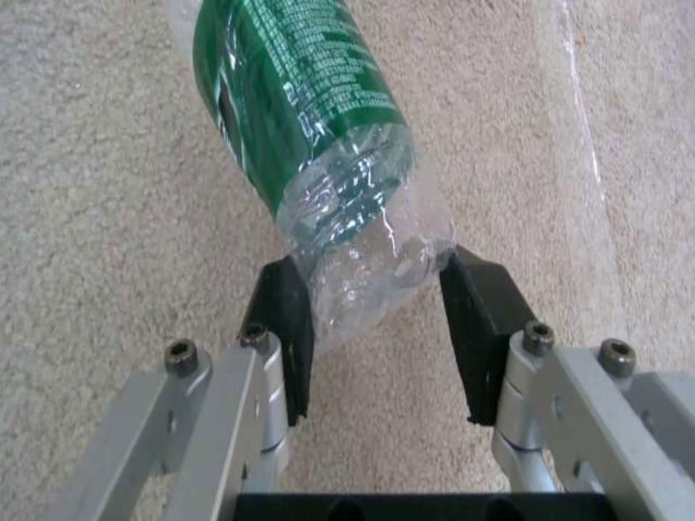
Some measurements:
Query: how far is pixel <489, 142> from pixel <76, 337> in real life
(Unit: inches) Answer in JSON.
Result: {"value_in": 9.0}
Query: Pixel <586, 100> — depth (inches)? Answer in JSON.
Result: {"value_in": 10.3}
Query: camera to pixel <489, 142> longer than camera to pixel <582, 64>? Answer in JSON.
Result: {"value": false}
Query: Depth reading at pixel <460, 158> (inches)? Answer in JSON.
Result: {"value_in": 8.3}
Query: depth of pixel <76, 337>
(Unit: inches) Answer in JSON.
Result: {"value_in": 5.4}
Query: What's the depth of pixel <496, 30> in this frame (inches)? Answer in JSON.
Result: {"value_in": 9.1}
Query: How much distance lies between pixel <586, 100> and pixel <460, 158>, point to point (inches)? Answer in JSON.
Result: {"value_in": 5.2}
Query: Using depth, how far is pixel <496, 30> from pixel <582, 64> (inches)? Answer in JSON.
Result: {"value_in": 3.4}
